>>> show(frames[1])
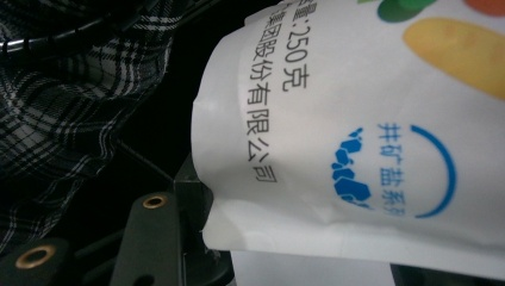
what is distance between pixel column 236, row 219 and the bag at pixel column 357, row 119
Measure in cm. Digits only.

4.8

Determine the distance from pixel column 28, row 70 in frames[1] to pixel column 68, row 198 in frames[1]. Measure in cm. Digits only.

24.6

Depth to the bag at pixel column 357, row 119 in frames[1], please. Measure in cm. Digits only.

5.9

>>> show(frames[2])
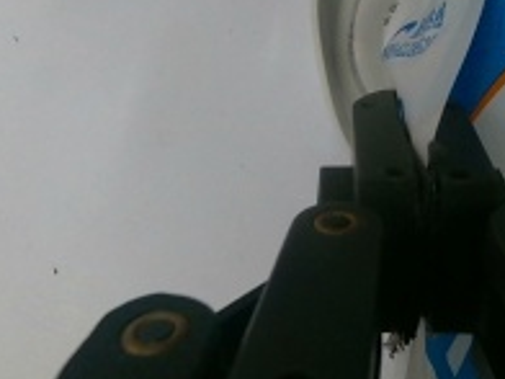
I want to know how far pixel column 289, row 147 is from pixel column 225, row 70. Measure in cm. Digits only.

4.5

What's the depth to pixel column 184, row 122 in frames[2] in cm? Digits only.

26.8

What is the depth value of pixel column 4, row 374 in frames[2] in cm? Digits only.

32.9

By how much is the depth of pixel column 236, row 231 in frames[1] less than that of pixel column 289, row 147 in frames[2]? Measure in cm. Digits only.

17.7

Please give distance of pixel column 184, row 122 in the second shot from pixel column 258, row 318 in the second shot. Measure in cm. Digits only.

21.3

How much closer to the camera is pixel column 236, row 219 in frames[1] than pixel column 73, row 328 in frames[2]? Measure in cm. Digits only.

22.9

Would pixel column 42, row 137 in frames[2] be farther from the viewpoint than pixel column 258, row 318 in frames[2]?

Yes.

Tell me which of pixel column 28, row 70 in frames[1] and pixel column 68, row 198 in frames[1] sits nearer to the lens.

pixel column 28, row 70 in frames[1]

